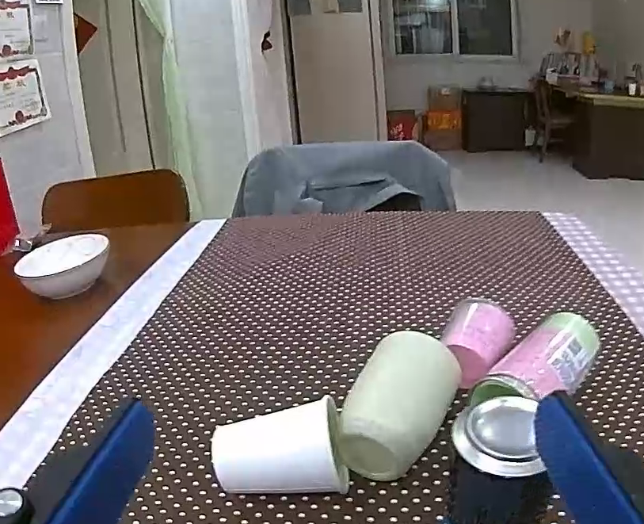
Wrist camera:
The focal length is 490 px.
Is the black cup @ (493, 487) farther from the camera than the pink cup @ (478, 337), or is it the other way around?
the pink cup
How far is the black cup @ (493, 487) away from point (141, 503) (centimetres)?
around 26.3 cm
If you measured from the camera, would the pink-and-green cup @ (545, 361) or point (165, 157) be closer?
the pink-and-green cup @ (545, 361)
Tell me: the white cup @ (280, 456) or point (264, 295), which is nearer the camera?
the white cup @ (280, 456)
Which of the pale green cup @ (398, 404) and point (292, 111) is at the greater distance from the camera?
point (292, 111)
between point (141, 503) and point (594, 28) which is further from camera
point (594, 28)
Depth to point (428, 230), please. Give it in centimetres.
around 79.9 cm
Find the depth of point (550, 68). Give it in centimetres.
around 442.0 cm
